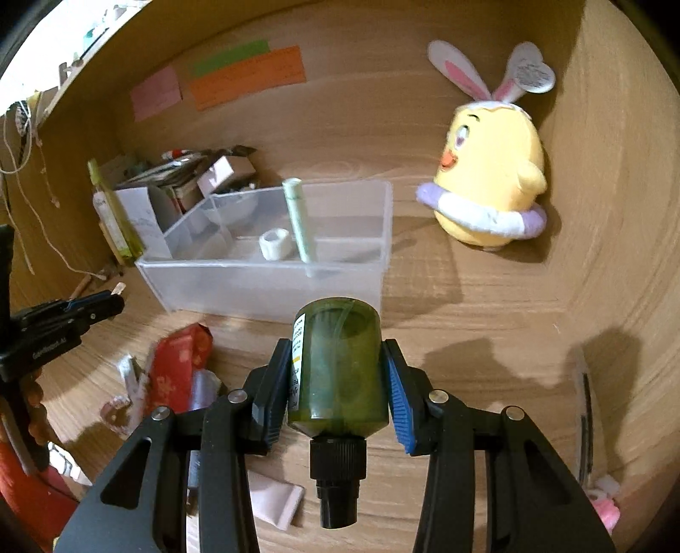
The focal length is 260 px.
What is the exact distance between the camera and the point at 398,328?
0.221m

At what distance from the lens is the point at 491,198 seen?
21.2cm

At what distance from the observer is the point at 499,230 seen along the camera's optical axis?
0.666 feet

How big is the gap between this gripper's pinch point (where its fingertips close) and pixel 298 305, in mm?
96

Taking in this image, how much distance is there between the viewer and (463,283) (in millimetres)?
249

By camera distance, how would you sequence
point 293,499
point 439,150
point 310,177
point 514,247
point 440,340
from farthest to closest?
point 310,177, point 439,150, point 514,247, point 440,340, point 293,499

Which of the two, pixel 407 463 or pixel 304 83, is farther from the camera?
pixel 304 83

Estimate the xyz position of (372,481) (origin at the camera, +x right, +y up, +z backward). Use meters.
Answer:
(0.024, -0.124, -0.129)

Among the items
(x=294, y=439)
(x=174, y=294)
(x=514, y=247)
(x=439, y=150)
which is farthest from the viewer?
(x=439, y=150)

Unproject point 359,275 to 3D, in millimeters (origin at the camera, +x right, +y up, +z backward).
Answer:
(17, 5, -179)

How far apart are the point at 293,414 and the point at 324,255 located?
24.4cm

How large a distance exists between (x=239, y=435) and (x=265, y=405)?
13mm

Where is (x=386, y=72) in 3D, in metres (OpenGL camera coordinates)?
(0.071, 0.291, -0.271)

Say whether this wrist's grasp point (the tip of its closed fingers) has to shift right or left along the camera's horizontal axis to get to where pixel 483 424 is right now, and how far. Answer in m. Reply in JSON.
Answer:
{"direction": "right", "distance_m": 0.046}

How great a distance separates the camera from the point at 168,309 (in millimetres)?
272

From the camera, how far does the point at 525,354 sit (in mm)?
174

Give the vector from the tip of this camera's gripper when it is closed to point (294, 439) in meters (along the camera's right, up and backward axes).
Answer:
(-0.029, -0.072, -0.028)

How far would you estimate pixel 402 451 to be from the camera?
0.142 m

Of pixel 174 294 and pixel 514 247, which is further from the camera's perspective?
pixel 514 247

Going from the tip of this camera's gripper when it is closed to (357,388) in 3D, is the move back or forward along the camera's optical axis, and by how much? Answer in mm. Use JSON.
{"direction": "back", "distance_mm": 43}

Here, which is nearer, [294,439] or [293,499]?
[293,499]

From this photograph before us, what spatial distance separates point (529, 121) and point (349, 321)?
0.905ft

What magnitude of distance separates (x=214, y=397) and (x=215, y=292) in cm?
10.6

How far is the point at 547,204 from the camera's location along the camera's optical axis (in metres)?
0.228

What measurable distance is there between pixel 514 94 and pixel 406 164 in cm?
20.4

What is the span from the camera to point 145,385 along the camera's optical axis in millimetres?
173

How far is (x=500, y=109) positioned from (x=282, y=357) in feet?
0.973
